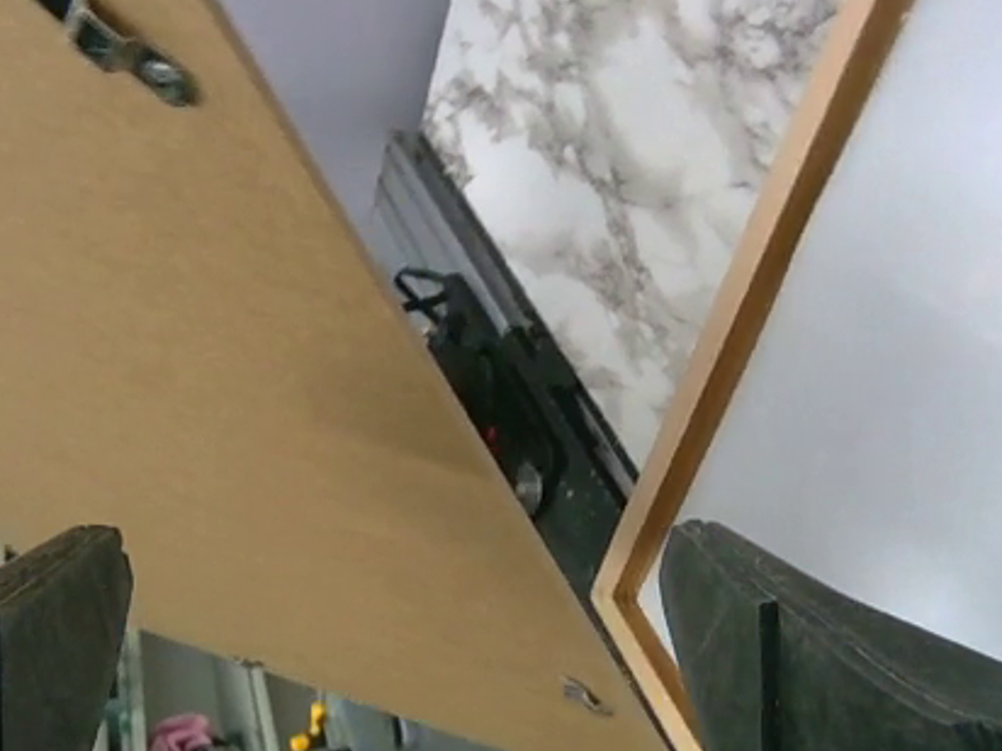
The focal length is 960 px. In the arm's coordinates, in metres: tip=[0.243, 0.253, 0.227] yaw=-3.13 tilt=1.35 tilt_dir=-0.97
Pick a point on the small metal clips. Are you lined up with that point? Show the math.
Small metal clips: pixel (108, 30)
Going straight down, the gripper lands: right of the image
Error right in the image ~ 0.024 m, after correcting for the viewing angle (in raw pixels, the point is left of the landing spot)
Error up in the image ~ 0.065 m
Image right, in the arm's axes = (cos(yaw), sin(yaw)) = (cos(-3.13), sin(-3.13)) = (-1.000, -0.012)
Image up, in the arm's axes = (-sin(yaw), cos(yaw)) = (0.012, -1.000)
Move = error right * image right + error up * image up = 0.024 * (-1.000, -0.012) + 0.065 * (0.012, -1.000) = (-0.023, -0.065) m
New position = tip + move = (0.243, 0.253) + (-0.023, -0.065) = (0.220, 0.188) m
Length of the move = sqrt((-0.023)**2 + (-0.065)**2) = 0.069 m
Lined up (within 0.02 m)? 0.069 >= 0.02, so no
